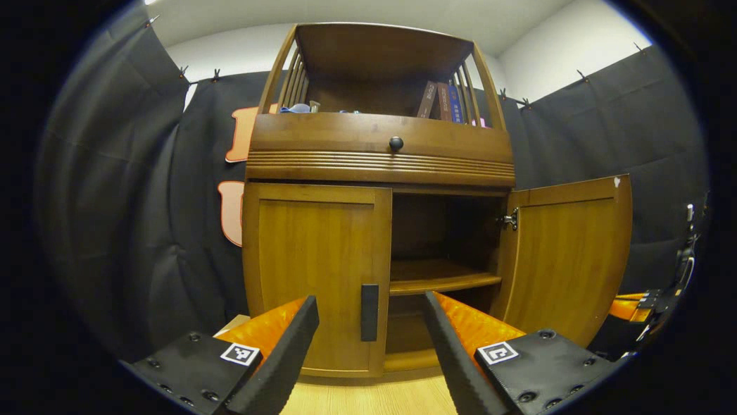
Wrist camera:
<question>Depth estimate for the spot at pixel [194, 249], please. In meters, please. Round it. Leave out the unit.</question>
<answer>0.70</answer>
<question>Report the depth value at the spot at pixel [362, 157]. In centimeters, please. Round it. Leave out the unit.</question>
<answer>36</answer>
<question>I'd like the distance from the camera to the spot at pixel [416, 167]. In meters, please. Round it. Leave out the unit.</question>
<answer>0.37</answer>
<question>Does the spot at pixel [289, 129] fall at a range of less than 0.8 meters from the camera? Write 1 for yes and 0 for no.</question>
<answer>1</answer>
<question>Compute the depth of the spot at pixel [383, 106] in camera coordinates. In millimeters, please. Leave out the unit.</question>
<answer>713</answer>
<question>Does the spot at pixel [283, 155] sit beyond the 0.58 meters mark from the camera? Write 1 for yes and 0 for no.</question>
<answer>0</answer>
